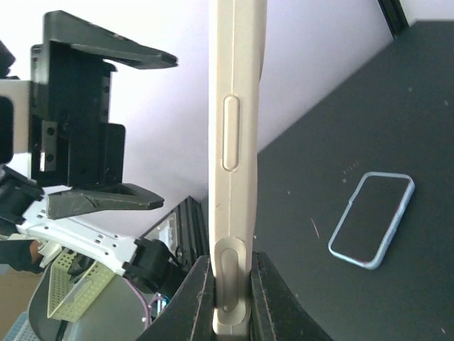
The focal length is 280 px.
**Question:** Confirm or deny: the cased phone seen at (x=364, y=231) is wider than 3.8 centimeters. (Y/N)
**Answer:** Y

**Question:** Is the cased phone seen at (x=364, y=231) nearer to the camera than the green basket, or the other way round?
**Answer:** The cased phone

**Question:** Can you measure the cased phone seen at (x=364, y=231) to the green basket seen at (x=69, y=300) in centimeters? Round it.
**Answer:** 81 centimeters

